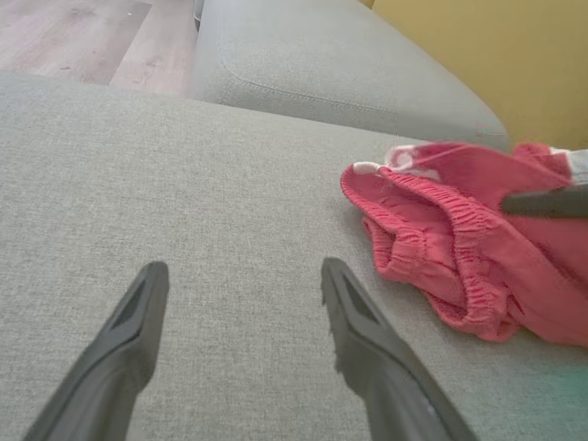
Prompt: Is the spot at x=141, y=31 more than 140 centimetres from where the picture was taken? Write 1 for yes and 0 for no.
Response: 1

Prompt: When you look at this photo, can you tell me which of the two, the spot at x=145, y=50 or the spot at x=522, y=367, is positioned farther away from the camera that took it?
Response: The spot at x=145, y=50.

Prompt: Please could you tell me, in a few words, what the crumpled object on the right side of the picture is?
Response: A red garment with gathered edges

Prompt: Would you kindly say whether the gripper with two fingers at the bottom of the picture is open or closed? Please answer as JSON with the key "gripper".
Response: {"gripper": "open"}

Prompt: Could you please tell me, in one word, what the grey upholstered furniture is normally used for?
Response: Sitting

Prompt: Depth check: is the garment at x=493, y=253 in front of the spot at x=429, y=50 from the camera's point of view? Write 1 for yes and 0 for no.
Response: 1

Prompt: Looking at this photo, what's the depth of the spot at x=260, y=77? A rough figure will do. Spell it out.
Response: Sixty-two centimetres.

